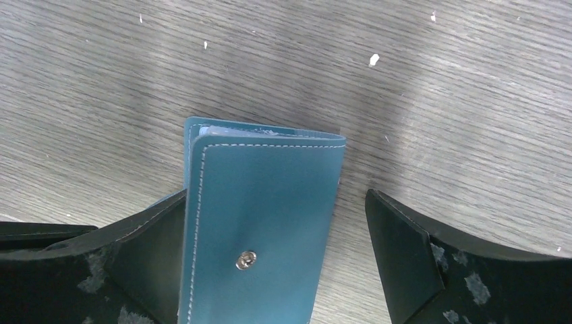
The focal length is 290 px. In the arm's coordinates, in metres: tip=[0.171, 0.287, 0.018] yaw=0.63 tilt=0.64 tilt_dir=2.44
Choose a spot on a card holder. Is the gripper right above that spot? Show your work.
Card holder: pixel (263, 169)
Where the gripper would land: (281, 196)
Error right in the picture ≈ 0.000 m
Error up in the picture ≈ 0.026 m
Picture right, in the arm's axes = (cos(yaw), sin(yaw)) = (cos(0.63), sin(0.63)) = (0.808, 0.589)
Picture up, in the arm's axes = (-sin(yaw), cos(yaw)) = (-0.589, 0.808)
Move = error right × picture right + error up × picture up = 0.000 × (0.808, 0.589) + 0.026 × (-0.589, 0.808) = (-0.015, 0.021) m
Goal = tip + move = (0.171, 0.287) + (-0.015, 0.021) = (0.156, 0.308) m
Length of the move = √((-0.015)² + 0.021²) = 0.026 m
Lined up (within 0.02 m)? 0.026 ≥ 0.02, so no
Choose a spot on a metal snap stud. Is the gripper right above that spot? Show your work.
Metal snap stud: pixel (247, 259)
Where the gripper would land: (281, 196)
Error right in the picture ≈ -0.005 m
Error up in the picture ≈ -0.011 m
Picture right, in the arm's axes = (cos(yaw), sin(yaw)) = (cos(0.63), sin(0.63)) = (0.808, 0.589)
Picture up, in the arm's axes = (-sin(yaw), cos(yaw)) = (-0.589, 0.808)
Move = error right × picture right + error up × picture up = -0.005 × (0.808, 0.589) + (-0.011) × (-0.589, 0.808) = (0.002, -0.012) m
Goal = tip + move = (0.171, 0.287) + (0.002, -0.012) = (0.173, 0.275) m
Length of the move = √(0.002² + (-0.012)²) = 0.012 m
Lined up (within 0.02 m)? 0.012 < 0.02, so yes
